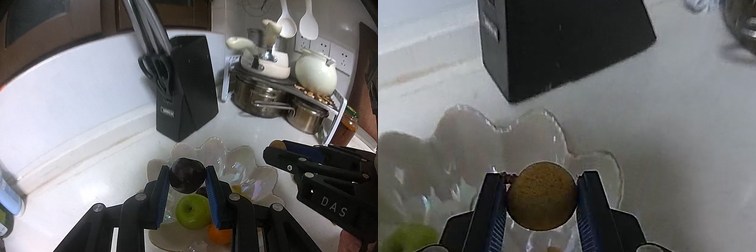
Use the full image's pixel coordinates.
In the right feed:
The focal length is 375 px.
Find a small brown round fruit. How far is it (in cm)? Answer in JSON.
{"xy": [540, 194], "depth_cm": 10.6}
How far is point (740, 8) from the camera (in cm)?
35.0
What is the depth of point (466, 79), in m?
0.40
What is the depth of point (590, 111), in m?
0.34
